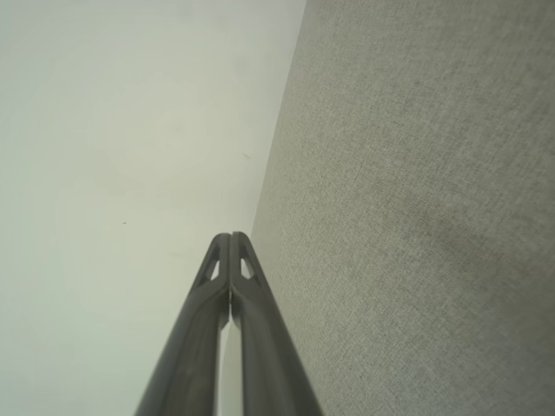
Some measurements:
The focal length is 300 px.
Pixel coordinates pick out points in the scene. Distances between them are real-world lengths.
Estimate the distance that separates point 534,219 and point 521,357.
2.2 in

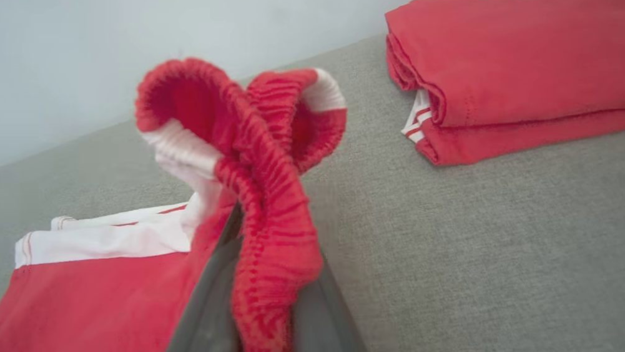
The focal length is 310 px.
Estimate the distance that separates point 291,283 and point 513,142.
7.6 in

